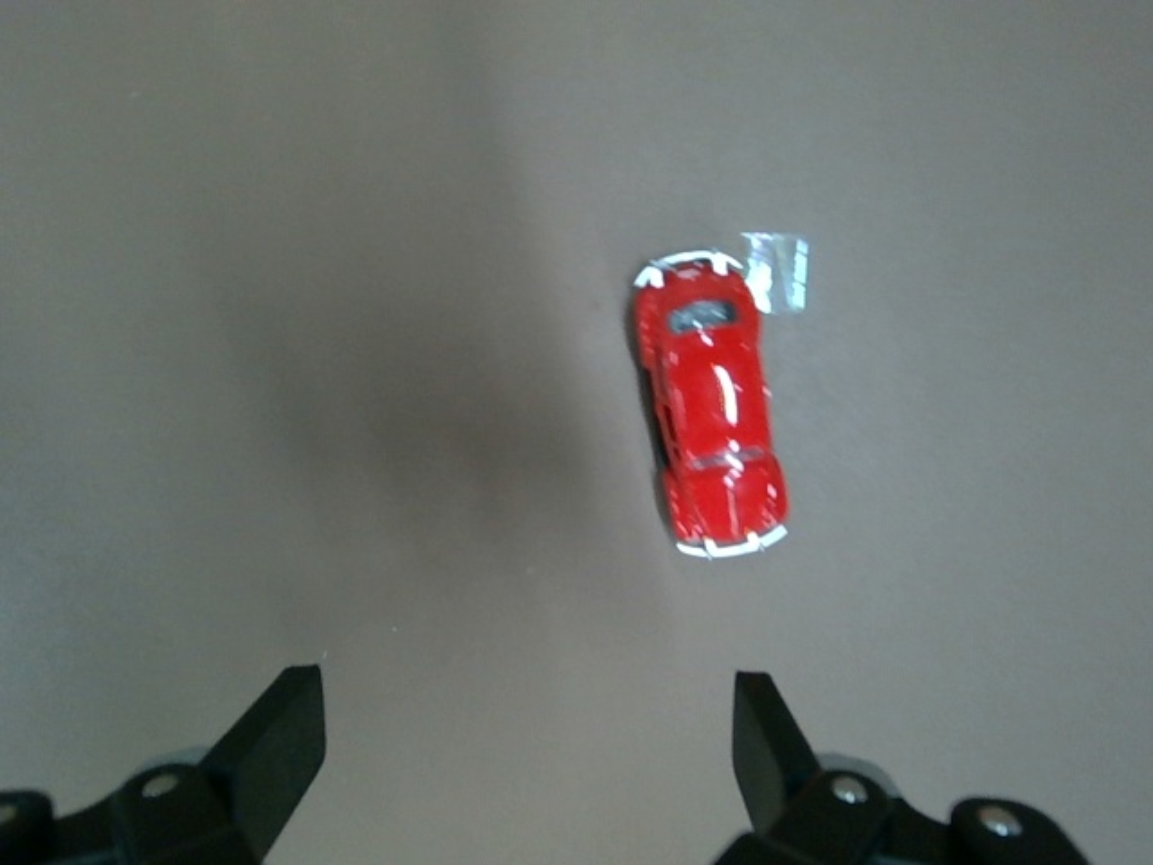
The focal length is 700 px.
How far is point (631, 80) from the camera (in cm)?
26.9
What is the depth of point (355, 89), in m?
0.273
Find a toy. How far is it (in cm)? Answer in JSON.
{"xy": [698, 323], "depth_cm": 25.8}
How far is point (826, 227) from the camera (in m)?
0.274
